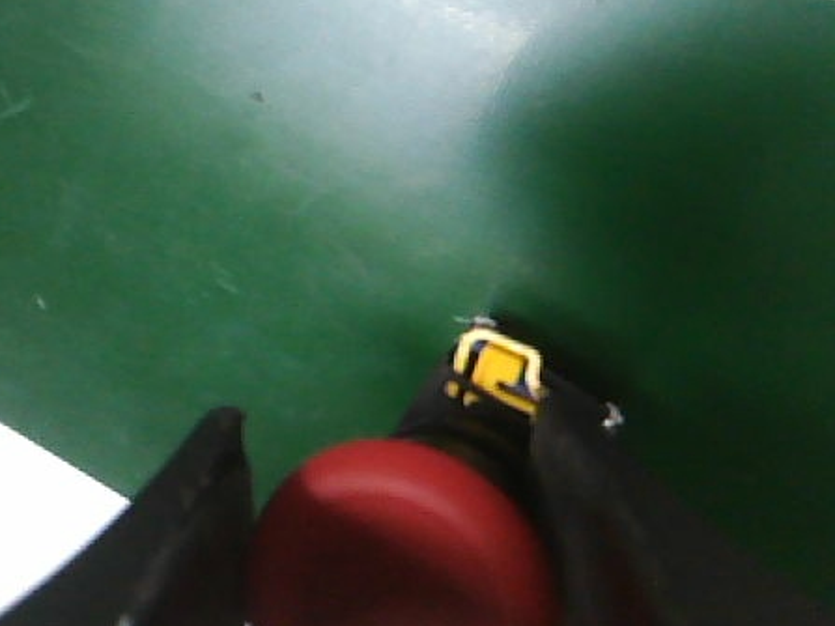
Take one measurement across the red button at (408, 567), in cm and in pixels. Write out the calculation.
Actual size ≈ 3.1 cm
Edges: (253, 567), (550, 567)
Size in pixels = 550 − 253 = 297 px
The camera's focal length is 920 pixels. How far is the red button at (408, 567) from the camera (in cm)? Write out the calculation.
Depth = focal length × actual size / size in pixels = 920 × 3.1 / 297 = 9.6 cm
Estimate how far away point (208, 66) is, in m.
0.18
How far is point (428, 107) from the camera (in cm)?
17.4
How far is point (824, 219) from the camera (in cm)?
16.0
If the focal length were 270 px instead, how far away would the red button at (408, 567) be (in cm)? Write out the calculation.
Depth = focal length × actual size / size in pixels = 270 × 3.1 / 297 = 2.8 cm
